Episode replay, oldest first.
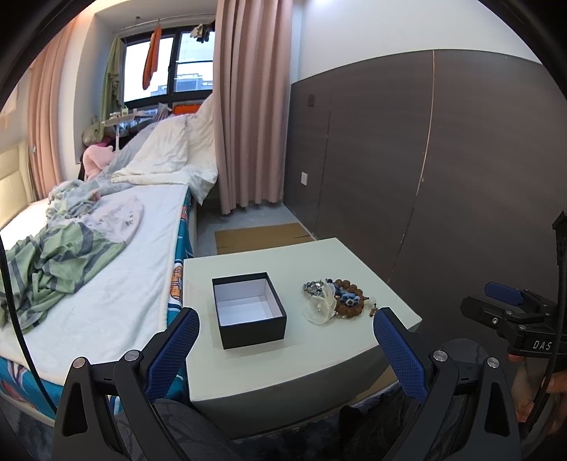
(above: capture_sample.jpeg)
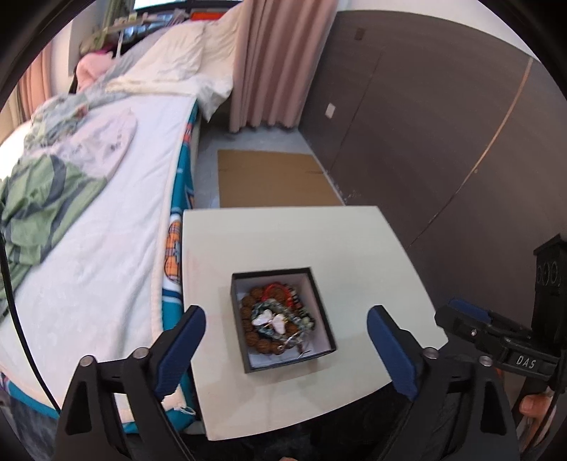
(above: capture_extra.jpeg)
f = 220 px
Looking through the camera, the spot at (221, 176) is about 114.2 centimetres away.
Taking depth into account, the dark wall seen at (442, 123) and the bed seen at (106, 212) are 104.2 centimetres apart.
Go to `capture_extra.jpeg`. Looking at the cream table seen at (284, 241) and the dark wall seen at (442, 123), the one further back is the dark wall.
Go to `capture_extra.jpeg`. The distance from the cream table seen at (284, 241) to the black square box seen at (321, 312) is 15.7 centimetres.
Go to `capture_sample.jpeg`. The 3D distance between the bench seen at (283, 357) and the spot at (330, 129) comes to 129.2 centimetres.
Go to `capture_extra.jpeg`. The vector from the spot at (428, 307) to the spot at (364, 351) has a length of 18.9 centimetres.
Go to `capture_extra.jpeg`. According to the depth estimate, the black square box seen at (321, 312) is 26.0 centimetres from the camera.
